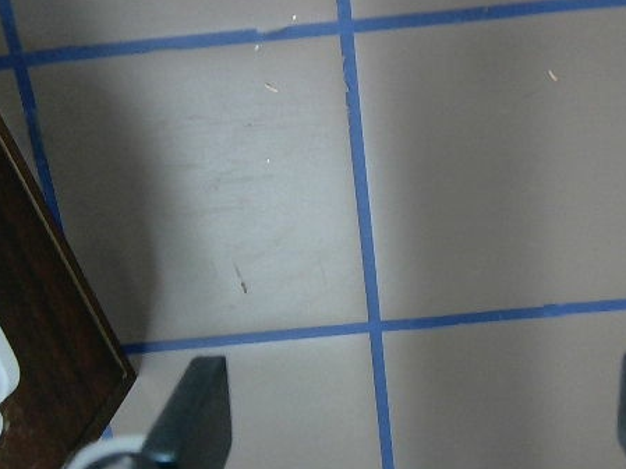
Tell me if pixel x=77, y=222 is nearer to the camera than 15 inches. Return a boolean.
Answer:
false
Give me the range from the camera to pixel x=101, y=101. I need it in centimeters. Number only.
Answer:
49.1
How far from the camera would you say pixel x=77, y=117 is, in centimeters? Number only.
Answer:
49.6
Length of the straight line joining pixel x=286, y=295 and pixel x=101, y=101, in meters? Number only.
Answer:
0.201
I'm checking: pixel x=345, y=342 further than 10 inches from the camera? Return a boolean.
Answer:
true
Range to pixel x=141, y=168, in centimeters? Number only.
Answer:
50.5
